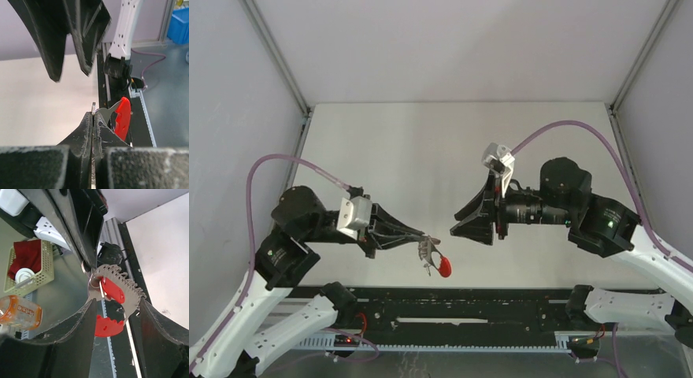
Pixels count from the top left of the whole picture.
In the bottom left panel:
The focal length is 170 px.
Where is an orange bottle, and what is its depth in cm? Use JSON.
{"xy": [16, 311], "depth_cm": 56.6}
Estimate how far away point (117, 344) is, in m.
0.507
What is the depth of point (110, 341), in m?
0.520
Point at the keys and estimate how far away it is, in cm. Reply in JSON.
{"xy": [124, 287], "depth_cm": 21.9}
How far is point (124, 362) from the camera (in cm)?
47.8
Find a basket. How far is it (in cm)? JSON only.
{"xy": [30, 264], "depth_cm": 78.5}
